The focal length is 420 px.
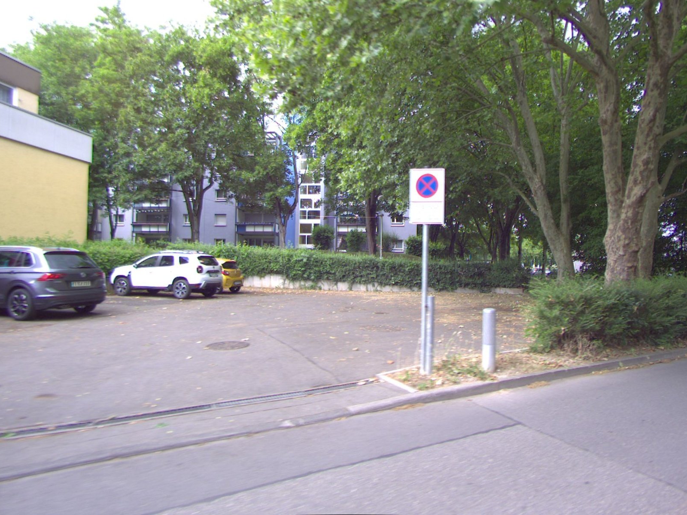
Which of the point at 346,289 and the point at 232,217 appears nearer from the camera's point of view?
the point at 346,289

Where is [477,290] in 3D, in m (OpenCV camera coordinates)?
(5.92, 1.40, 18.60)

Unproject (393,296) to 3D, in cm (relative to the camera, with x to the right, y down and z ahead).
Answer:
(195, 145, 1626)

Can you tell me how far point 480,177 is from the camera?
23.1 metres

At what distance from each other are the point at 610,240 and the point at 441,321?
4.52 metres

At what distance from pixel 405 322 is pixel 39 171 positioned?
17.2m

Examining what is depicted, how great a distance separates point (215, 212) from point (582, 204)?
39.2 metres

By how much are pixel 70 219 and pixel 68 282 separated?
38.5 ft

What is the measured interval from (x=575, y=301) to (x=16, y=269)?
37.5ft

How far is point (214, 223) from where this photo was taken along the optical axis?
47.6 meters

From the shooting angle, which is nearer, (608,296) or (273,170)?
(608,296)

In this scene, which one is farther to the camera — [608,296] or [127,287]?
[127,287]

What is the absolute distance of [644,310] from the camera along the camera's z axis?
23.1 feet

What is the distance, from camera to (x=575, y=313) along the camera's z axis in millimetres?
6357

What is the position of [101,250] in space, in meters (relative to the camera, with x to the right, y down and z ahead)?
(-9.45, -0.27, 16.73)

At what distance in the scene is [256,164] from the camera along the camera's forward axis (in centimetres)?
2889

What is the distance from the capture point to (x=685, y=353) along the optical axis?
6.88 metres

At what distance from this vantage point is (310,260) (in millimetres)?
21658

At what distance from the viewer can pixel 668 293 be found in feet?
24.1

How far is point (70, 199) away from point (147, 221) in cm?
2993

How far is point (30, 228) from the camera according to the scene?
1766cm

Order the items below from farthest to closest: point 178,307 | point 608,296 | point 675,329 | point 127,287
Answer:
1. point 127,287
2. point 178,307
3. point 675,329
4. point 608,296

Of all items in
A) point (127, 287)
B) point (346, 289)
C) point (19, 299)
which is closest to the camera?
point (19, 299)
